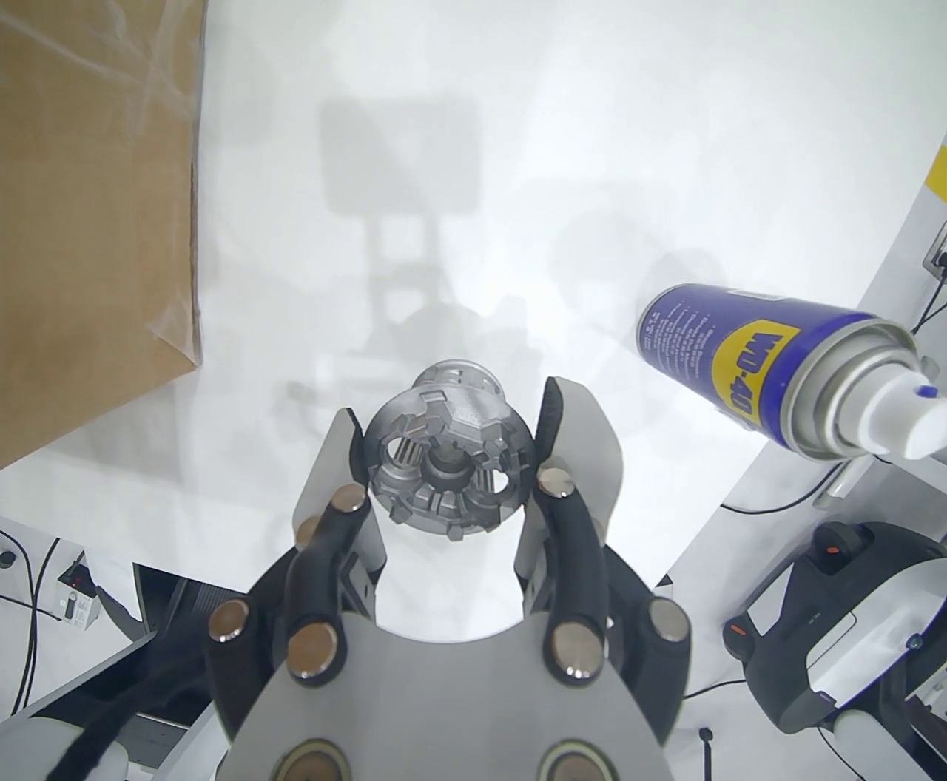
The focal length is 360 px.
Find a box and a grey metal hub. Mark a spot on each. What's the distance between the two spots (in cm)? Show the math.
Box: pixel (109, 264), depth: about 12.1 cm
Grey metal hub: pixel (435, 464), depth: about 11.6 cm
Offset in the image plane: about 13.8 cm
Depth offset = 12.1 - 11.6 = 0.5 cm
Total distance = sqrt(offset in the image plane^2 + depth offset^2) = sqrt(13.8^2 + 0.5^2) = 13.8 cm
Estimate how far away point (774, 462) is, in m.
0.911
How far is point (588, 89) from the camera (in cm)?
14.0
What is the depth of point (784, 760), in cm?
152.2
